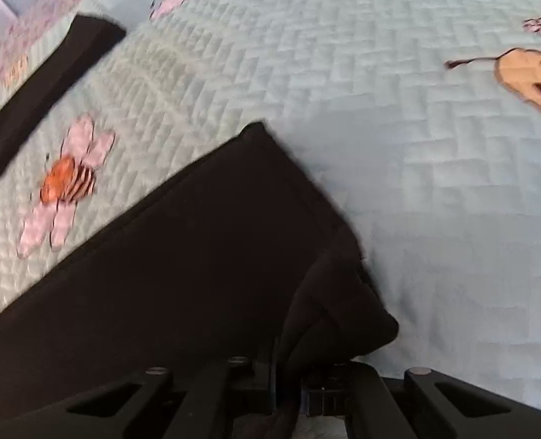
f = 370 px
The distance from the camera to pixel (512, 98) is 17.4 centimeters.
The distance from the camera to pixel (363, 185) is 18.6 centimeters.
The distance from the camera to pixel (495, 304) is 13.6 centimeters.
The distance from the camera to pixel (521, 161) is 15.7 centimeters.
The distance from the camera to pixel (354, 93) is 21.8 centimeters.
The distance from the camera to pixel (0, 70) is 68.6 centimeters.
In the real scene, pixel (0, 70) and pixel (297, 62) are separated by 85.4 centimeters, point to point.
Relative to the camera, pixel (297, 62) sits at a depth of 25.2 centimeters.
